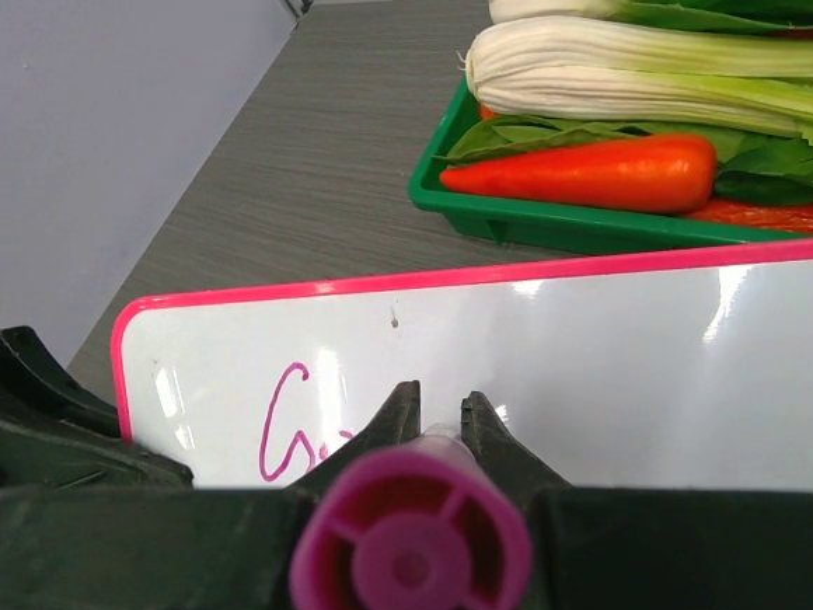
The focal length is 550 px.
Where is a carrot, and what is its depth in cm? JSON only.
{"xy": [652, 174], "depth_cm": 29.5}
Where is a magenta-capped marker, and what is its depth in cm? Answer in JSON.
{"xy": [412, 561], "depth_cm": 4.2}
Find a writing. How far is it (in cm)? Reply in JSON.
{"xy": [297, 370], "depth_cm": 21.9}
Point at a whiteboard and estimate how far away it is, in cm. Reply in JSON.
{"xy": [726, 368], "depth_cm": 15.5}
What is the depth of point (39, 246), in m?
0.573
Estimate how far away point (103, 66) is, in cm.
57.4
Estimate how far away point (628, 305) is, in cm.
16.4
